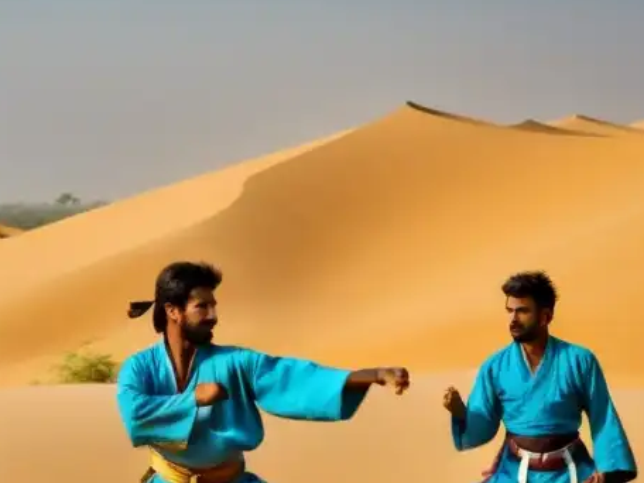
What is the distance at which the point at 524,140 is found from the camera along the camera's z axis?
4312 centimetres

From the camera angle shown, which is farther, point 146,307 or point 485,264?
point 485,264

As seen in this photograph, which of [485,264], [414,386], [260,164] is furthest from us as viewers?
[260,164]

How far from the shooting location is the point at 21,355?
1277 inches

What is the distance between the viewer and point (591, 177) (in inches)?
1556

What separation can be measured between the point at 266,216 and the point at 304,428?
25.2 metres

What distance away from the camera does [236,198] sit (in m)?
38.9

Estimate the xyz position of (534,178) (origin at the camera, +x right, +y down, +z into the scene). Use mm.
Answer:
(5259, -1540, 40112)

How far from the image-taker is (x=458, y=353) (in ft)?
82.9

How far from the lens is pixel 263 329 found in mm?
32097

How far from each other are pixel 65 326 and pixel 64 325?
8cm

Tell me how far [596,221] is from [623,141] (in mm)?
8585

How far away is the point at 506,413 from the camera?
676 centimetres

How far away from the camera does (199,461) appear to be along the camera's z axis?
5.62 metres

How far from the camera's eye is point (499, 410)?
22.3 ft

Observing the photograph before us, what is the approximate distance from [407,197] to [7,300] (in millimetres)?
10326

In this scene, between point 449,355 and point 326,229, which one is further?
point 326,229

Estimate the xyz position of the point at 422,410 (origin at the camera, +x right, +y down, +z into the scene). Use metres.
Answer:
(0.89, 1.49, 14.09)

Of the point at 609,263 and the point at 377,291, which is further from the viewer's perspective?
the point at 377,291

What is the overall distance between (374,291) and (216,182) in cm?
1132

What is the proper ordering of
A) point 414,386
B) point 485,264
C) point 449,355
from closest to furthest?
point 414,386
point 449,355
point 485,264

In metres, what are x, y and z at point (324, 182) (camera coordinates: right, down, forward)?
(0.05, -1.46, 40.32)

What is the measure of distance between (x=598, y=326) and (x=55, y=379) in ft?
30.2
